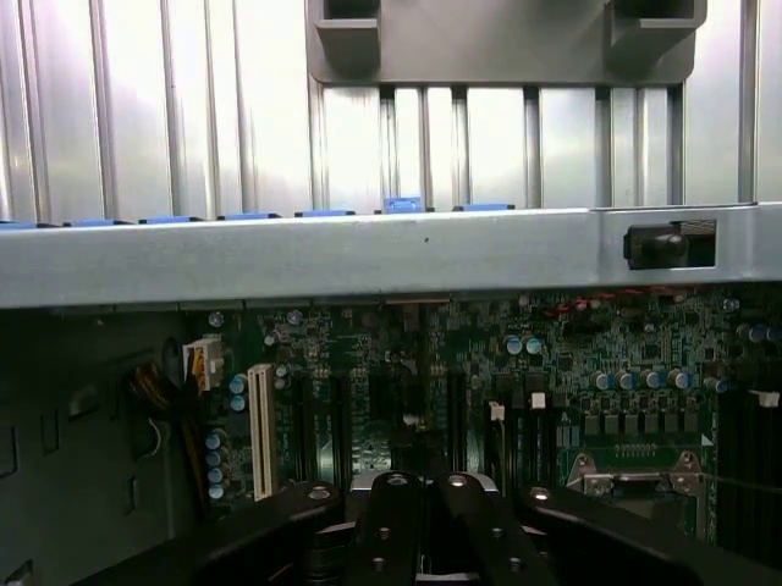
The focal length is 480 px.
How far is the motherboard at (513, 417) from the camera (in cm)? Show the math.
Physical size: about 27.3 cm
Endpoints: (206, 425), (718, 413)
Size in pixels = sqrt((718 - 206)^2 + (425 - 413)^2) = 512 px
Depth = focal length * physical size / size in pixels = 480 * 27.3 / 512 = 25.6 cm
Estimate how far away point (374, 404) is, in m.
0.26
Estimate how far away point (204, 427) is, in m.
0.26
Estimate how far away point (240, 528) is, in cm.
8.8
